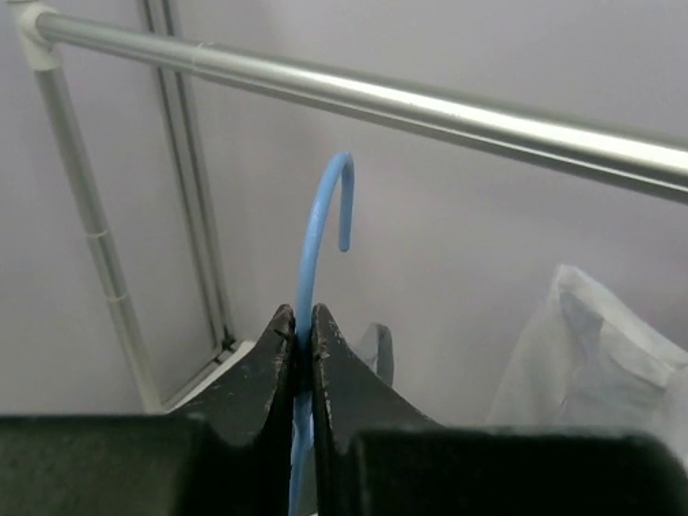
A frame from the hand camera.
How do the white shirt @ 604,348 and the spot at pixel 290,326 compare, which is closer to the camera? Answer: The closer one is the spot at pixel 290,326.
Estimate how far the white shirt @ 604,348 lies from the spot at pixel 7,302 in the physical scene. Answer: They're about 55.5 centimeters apart.
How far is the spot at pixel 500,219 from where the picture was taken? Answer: 48.4 centimeters, roughly.
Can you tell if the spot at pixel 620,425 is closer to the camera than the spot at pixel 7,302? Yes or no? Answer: yes
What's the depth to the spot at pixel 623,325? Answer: The camera is 30.9 centimeters from the spot at pixel 623,325.
